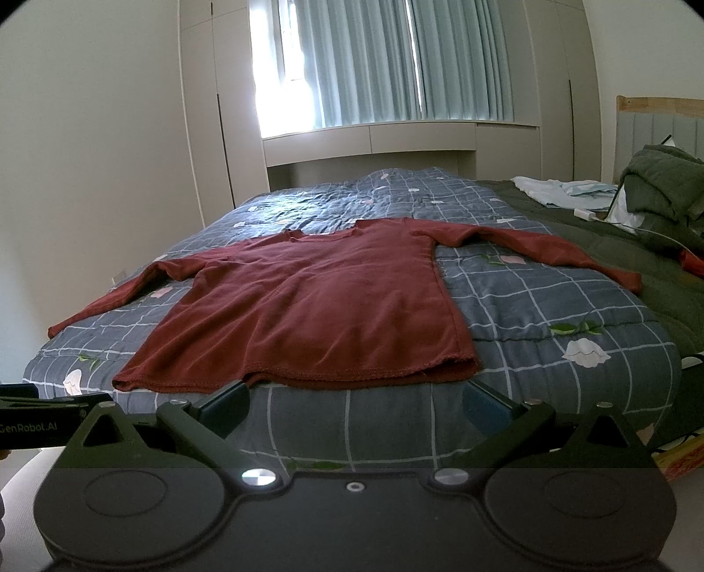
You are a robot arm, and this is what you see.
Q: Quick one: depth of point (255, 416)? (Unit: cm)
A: 26.7 cm
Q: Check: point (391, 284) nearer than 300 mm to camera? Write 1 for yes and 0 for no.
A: 0
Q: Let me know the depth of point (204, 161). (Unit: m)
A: 1.981 m
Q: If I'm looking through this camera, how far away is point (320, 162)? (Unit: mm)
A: 2254 mm
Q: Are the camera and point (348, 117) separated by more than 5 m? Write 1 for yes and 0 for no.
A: 0
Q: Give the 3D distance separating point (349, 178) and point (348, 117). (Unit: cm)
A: 52.7 cm
